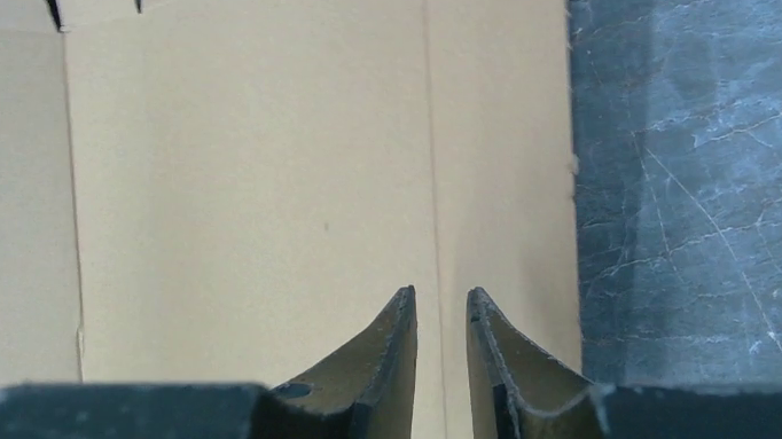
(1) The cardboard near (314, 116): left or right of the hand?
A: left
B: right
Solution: A
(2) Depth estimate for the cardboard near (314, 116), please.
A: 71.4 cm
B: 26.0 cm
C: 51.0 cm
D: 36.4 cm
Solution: B
